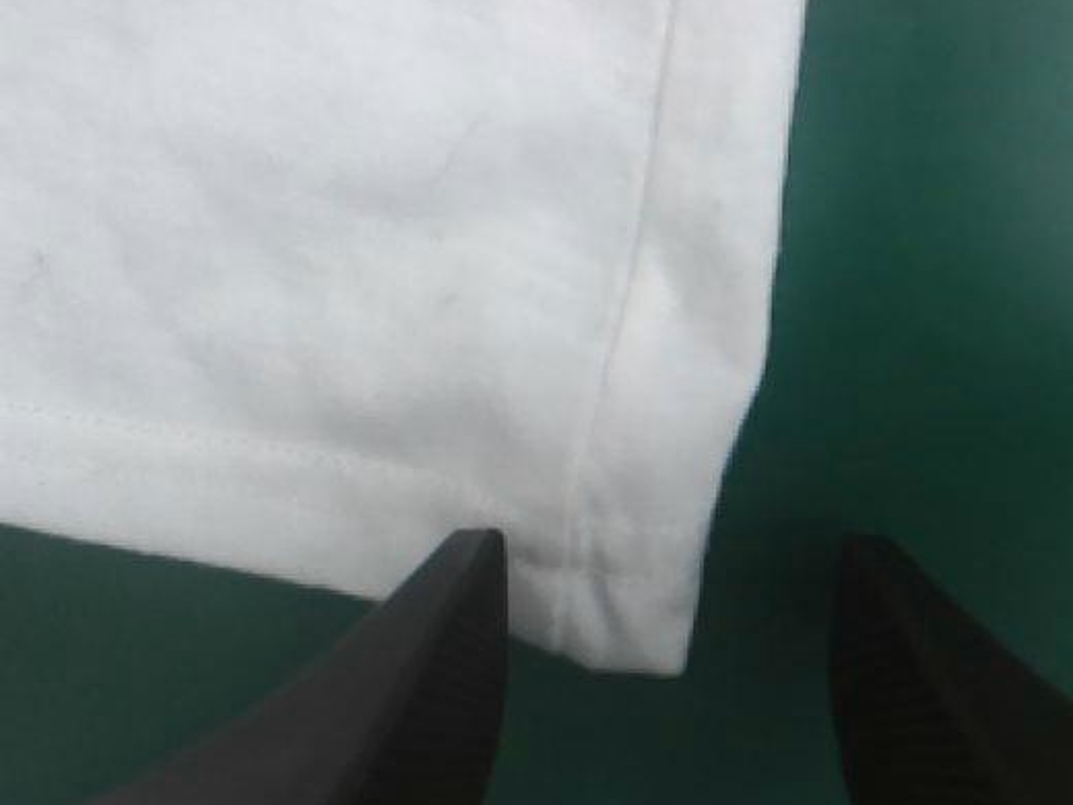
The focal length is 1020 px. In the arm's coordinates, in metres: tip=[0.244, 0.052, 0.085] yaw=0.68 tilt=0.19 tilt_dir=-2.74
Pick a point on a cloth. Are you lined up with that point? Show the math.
Cloth: pixel (393, 184)
Going straight down, the gripper lands at: (675, 586)
Gap right in the image ≈ -0.035 m
Gap up in the image ≈ 0.048 m
Image right, in the arm's axes = (cos(yaw), sin(yaw)) = (cos(0.68), sin(0.68)) = (0.778, 0.629)
Image up, in the arm's axes = (-sin(yaw), cos(yaw)) = (-0.629, 0.778)
Move = gap right × image right + gap up × image up = -0.035 × (0.778, 0.629) + 0.048 × (-0.629, 0.778) = (-0.057, 0.015) m
Target = tip + move = (0.244, 0.052) + (-0.057, 0.015) = (0.187, 0.067) m
Distance to move = √((-0.057)² + 0.015²) = 0.059 m
Lined up (within 0.02 m)? 0.059 ≥ 0.02, so no
